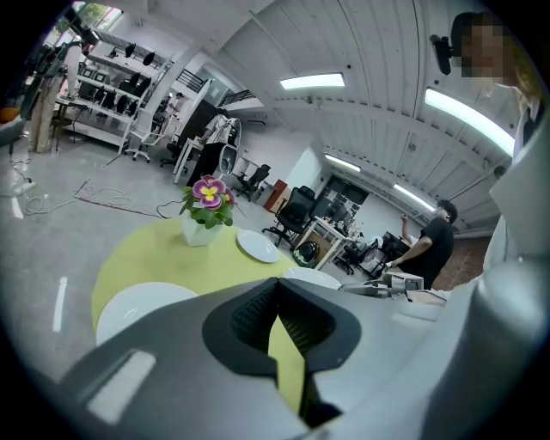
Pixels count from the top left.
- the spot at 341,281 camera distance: 223 cm.
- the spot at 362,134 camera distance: 232 cm.
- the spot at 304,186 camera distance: 238 cm.
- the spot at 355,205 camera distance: 429 cm.
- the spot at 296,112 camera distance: 298 cm.
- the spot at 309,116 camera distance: 286 cm.
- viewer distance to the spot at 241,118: 494 cm.
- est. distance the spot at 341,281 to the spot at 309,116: 397 cm.
